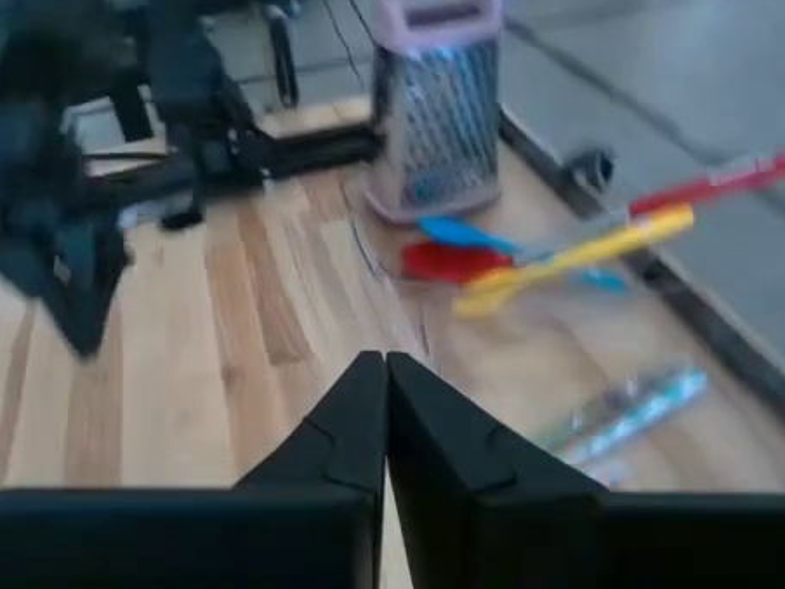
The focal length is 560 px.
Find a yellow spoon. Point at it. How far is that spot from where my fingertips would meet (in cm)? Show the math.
Where the fingertips would meet: pixel (386, 374), depth ~ 10.9 cm
Yellow spoon: pixel (502, 282), depth ~ 50.3 cm
Forward = object depth - fingertip depth = 50.3 - 10.9 = 39.4 cm
Right of the fingertips ~ 14.2 cm
Down from the fingertips ~ -1.5 cm
Total distance = sqrt(forward**2 + right**2 + down**2) = sqrt(39.4**2 + 14.2**2 + (-1.5)**2) = 41.9 cm
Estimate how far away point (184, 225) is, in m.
0.396
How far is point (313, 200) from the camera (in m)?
0.677
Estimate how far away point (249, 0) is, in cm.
98.0
